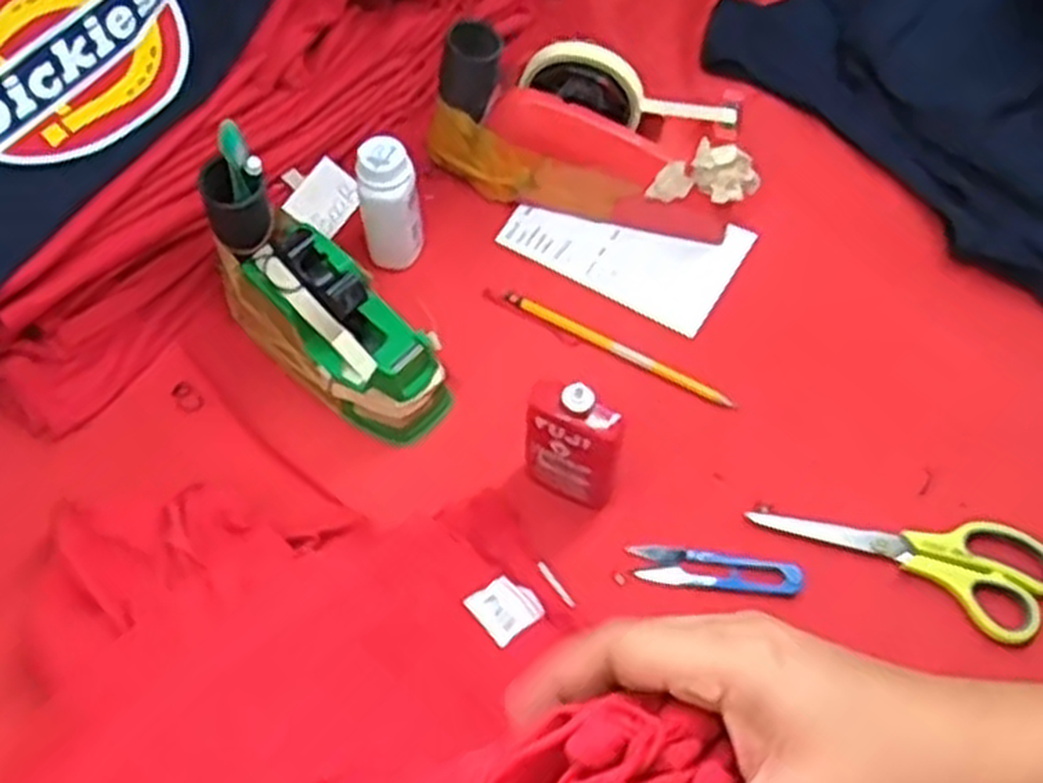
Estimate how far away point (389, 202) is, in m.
0.691
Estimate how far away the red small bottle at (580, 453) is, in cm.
61.3
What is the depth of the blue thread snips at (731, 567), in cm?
63.5
